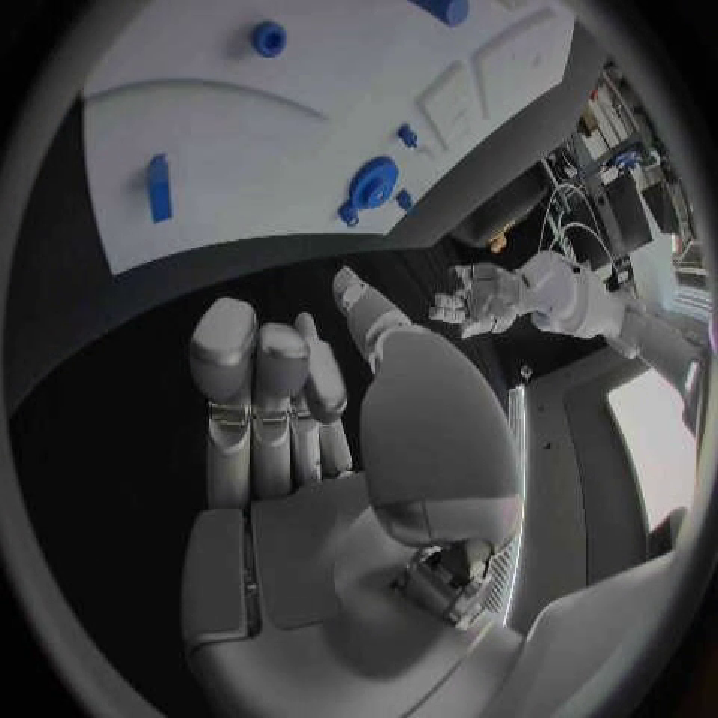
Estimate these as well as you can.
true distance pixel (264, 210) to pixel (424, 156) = 8 inches
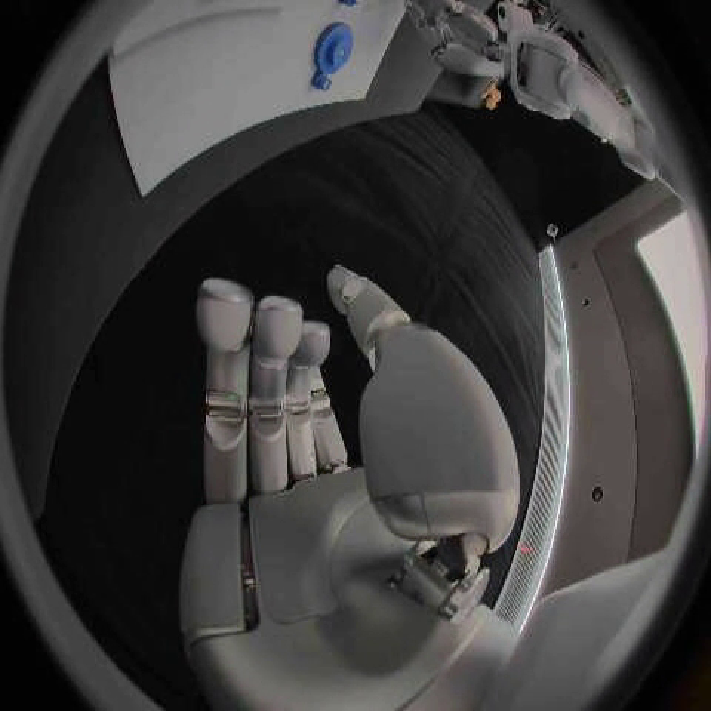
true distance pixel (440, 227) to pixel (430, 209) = 4 inches
